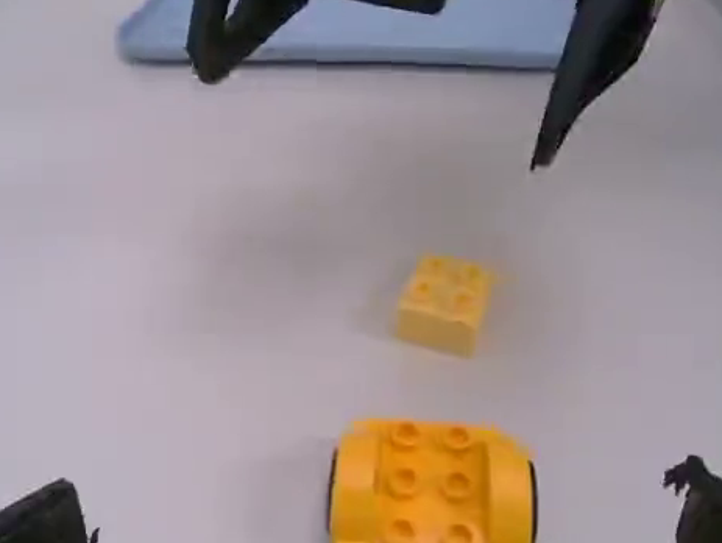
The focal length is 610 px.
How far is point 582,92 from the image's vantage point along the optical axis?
0.15 m

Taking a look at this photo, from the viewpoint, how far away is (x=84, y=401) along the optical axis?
0.755 feet

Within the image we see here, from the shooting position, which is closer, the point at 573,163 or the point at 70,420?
the point at 70,420

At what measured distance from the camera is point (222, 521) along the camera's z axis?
19.3cm

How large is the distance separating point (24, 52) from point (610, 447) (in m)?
0.51

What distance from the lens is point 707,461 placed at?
20.4 centimetres

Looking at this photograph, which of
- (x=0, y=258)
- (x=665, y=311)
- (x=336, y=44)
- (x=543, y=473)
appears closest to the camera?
(x=543, y=473)

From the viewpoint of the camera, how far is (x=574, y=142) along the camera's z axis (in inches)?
14.47

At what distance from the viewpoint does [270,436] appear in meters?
0.22

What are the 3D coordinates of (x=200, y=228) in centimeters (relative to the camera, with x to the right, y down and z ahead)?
(-8.0, -2.1, 31.0)

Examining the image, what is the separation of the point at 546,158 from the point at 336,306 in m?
0.14

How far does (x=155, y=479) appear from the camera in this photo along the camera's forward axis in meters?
0.20

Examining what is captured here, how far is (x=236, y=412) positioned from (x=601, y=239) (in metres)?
0.19

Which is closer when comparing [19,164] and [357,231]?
[357,231]

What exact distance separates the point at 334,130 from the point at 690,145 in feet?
0.71

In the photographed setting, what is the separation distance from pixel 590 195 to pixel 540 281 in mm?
80

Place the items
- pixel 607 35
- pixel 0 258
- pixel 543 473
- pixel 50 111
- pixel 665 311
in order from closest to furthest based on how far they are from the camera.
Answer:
1. pixel 607 35
2. pixel 543 473
3. pixel 665 311
4. pixel 0 258
5. pixel 50 111

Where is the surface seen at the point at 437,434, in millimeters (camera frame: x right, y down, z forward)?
(24, 52, 190)

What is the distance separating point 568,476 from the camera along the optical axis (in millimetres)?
201

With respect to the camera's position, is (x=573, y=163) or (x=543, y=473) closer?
(x=543, y=473)

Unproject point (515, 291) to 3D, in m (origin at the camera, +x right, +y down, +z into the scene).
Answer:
(0.069, 0.009, 0.271)

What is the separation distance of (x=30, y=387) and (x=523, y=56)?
0.37 m

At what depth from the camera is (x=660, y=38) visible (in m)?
0.49
